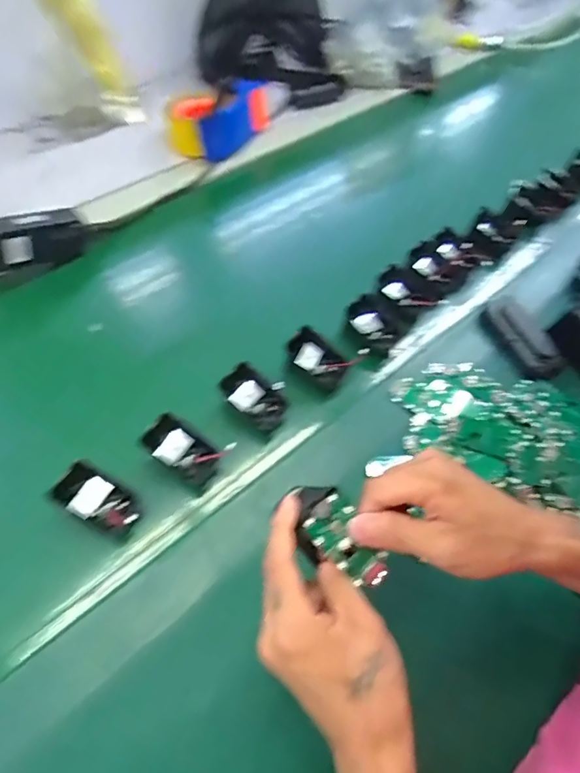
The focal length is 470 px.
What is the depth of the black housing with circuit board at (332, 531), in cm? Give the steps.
Endpoints: (296, 487), (367, 587)
True size ≈ 8.0 cm
Size in the image = √((367 - 296)² + (587 - 487)²) = 123 px
Distance = focal length × true size / size in the image = 470 × 8.0 / 123 = 30.6 cm
